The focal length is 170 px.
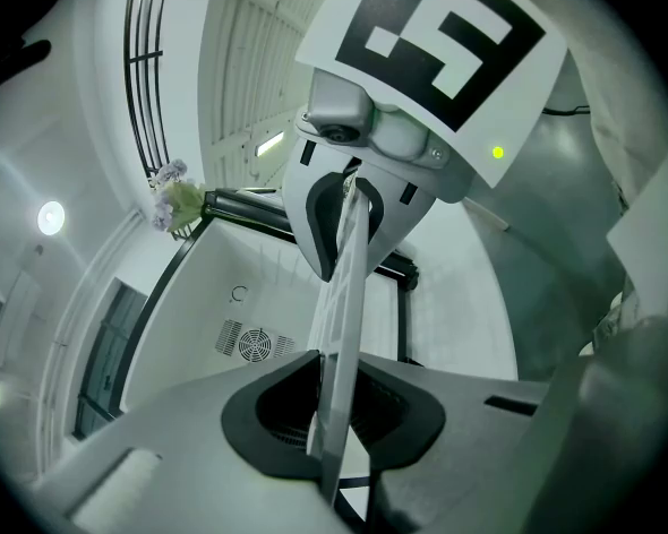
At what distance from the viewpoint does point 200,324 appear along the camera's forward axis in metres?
0.339

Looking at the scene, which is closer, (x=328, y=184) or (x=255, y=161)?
(x=328, y=184)

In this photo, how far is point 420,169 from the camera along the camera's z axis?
78 millimetres

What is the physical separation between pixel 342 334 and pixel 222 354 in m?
0.429

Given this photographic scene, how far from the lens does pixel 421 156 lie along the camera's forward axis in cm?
6.9

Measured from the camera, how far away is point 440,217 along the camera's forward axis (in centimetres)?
35.4

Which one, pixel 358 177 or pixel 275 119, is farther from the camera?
pixel 275 119

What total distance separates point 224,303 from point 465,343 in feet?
1.777

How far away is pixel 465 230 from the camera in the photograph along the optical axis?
280 mm

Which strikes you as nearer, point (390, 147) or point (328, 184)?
point (390, 147)

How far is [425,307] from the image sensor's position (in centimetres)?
32.1

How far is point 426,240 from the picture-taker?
38.3 cm

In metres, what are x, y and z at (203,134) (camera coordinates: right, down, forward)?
(-1.373, -1.423, 1.263)

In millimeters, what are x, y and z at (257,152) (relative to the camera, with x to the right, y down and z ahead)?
(-1352, -2063, 2568)

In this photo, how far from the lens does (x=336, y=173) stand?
0.313 feet

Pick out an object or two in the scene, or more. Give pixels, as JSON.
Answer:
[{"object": "shelf", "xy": [343, 311]}]

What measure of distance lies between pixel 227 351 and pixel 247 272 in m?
0.217

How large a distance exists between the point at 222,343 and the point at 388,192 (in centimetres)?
48.0
